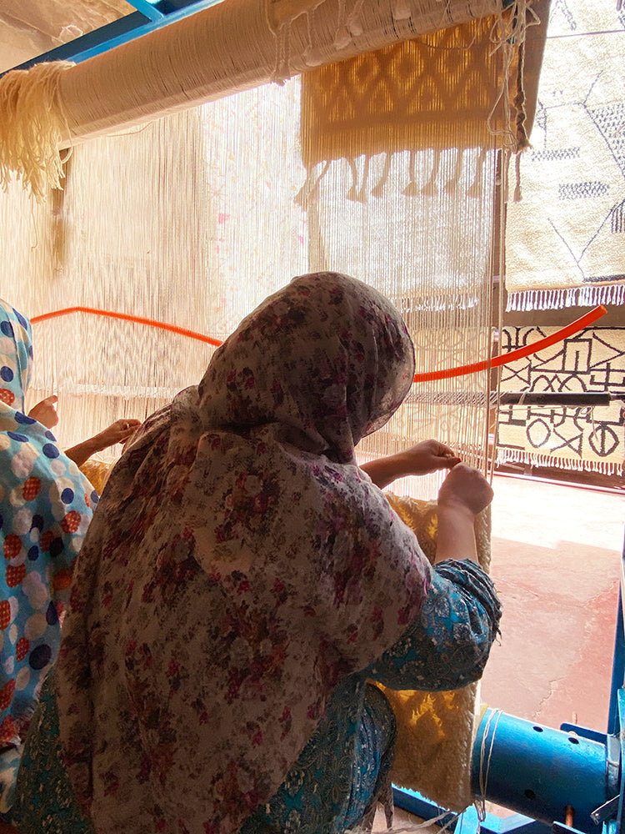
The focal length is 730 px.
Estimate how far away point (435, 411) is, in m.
1.446
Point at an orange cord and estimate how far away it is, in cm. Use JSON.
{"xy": [431, 375], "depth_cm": 143.1}
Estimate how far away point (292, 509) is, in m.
0.861
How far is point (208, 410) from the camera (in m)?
0.925
